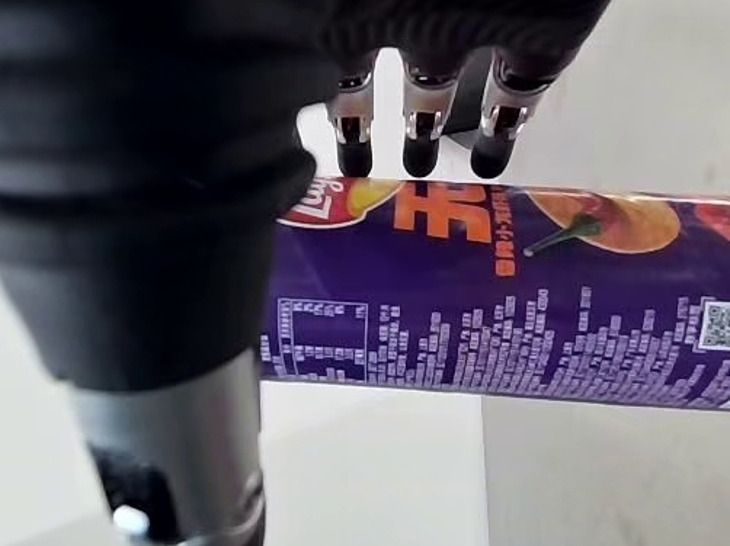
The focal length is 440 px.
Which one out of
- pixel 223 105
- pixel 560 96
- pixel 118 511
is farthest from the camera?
pixel 560 96

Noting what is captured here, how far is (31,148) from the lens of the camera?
0.04 metres

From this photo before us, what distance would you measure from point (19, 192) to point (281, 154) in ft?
0.10

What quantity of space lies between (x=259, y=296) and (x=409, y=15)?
0.05 metres

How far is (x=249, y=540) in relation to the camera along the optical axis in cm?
8.1

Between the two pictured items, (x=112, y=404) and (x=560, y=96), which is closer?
(x=112, y=404)

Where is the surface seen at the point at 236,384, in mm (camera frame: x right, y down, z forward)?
(-20, 17, 69)

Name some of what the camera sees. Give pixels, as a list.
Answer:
- can (551,320)

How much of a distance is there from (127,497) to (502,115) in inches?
5.31

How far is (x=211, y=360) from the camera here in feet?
0.21

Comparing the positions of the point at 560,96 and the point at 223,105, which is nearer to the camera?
the point at 223,105

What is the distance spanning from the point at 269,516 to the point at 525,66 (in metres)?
0.49

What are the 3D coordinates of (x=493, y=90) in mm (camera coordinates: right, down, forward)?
(40, -56, 135)

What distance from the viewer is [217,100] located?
4.7 cm

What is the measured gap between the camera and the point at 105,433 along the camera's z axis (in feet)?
0.21

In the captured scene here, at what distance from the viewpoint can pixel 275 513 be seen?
0.47 metres

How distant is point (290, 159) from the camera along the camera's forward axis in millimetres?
60

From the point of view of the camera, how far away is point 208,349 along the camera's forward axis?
6.3 centimetres
